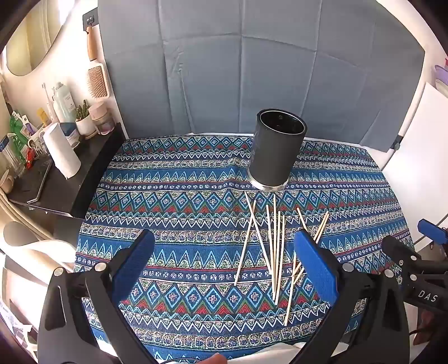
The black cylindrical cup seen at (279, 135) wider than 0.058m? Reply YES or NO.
YES
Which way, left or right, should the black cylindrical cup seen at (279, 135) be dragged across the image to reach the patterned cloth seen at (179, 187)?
left
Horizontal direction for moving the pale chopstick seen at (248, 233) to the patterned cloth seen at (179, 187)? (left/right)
left
